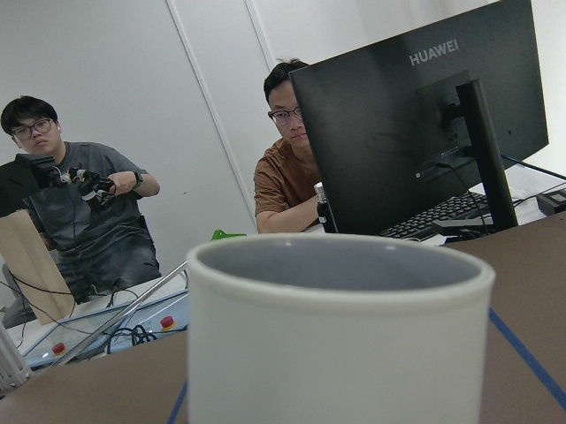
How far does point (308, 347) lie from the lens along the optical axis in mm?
85

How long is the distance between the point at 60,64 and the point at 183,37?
2.460 feet

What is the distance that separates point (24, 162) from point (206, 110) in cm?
133.3

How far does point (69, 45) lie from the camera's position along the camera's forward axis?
2.374 m

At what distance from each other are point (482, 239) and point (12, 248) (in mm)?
1413

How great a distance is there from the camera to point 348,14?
2.343 meters

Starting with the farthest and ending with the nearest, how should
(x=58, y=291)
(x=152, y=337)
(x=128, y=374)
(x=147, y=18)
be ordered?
(x=147, y=18), (x=58, y=291), (x=152, y=337), (x=128, y=374)

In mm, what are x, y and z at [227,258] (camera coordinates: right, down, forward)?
(-20, 17, 143)

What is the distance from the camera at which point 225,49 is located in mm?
2393

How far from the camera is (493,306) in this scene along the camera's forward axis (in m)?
0.480

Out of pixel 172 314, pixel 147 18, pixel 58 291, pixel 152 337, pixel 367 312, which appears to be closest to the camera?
pixel 367 312

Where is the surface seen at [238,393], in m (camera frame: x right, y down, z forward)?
(-0.010, 0.042, 0.093)

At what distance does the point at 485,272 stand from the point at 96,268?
1.799 metres

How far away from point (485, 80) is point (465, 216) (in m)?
0.295

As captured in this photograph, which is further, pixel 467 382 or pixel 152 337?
pixel 152 337

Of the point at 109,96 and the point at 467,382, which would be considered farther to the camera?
the point at 109,96

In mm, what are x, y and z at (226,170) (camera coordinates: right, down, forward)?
(-361, -256, 2574)

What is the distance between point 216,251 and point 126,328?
1.017m

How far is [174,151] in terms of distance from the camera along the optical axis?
2540mm

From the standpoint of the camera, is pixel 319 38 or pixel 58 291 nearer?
pixel 58 291

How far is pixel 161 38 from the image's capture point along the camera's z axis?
237.1cm

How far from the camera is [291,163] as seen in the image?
1427mm

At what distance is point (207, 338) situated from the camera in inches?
3.85
